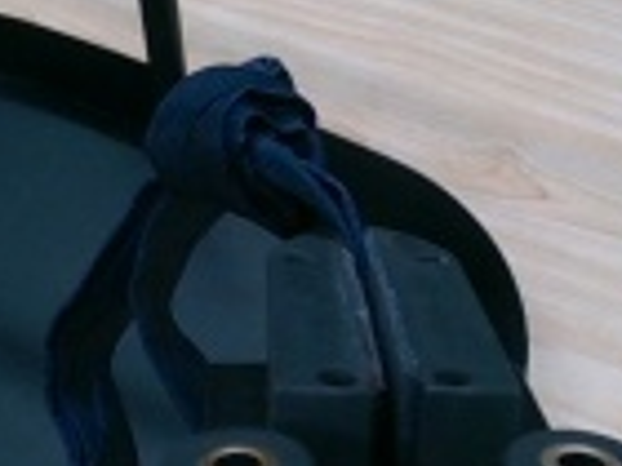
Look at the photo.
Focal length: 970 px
camera to point (x=148, y=423) distance pls
Answer in m. Number only.
0.260

What's the camera's distance to point (x=570, y=68) in m? Number only.
0.382

What's the depth to point (x=544, y=295) in m? Number only.
0.296

Which one is more in the foreground, point (x=370, y=108) or point (x=539, y=228)?
point (x=539, y=228)

Give me the range from the camera to point (x=593, y=277). Answer in m. Number only.
0.301

Depth estimate for point (x=433, y=308), please. Answer in m. Number only.
0.093

